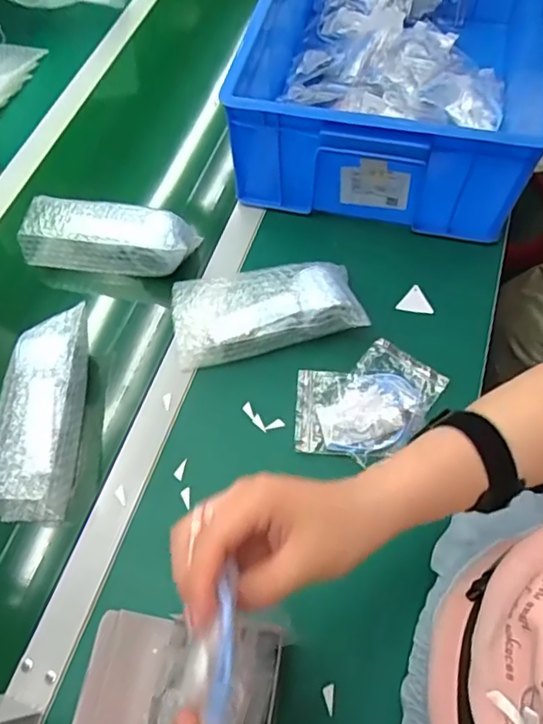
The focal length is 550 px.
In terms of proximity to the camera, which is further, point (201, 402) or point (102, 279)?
point (102, 279)

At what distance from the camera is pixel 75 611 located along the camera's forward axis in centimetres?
51.2

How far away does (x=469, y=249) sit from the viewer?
0.674 m

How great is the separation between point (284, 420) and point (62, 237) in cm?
33.9

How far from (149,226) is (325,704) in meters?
0.506

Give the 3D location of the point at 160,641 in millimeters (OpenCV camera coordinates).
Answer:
(-64, 160, 320)

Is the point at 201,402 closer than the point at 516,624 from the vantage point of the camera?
No

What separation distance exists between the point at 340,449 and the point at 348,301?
15.4 centimetres

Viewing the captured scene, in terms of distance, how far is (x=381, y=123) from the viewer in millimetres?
551

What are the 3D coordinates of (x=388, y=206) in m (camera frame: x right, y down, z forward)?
(0.141, -0.190, 0.664)

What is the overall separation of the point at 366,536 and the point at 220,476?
288 mm

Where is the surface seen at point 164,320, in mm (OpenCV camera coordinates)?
(-122, -49, 617)

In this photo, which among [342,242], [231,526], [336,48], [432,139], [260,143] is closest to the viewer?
[231,526]

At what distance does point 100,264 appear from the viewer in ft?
2.168

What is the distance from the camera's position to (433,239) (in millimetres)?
678

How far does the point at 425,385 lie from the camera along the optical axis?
591mm

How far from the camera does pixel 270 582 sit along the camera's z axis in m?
0.274

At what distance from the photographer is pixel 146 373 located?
1.989ft

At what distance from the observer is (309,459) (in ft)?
1.847

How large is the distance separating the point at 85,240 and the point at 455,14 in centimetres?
68.8

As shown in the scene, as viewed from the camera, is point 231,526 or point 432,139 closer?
point 231,526

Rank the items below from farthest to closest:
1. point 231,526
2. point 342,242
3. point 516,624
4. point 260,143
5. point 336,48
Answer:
point 336,48 → point 342,242 → point 260,143 → point 516,624 → point 231,526

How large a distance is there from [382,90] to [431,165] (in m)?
0.231
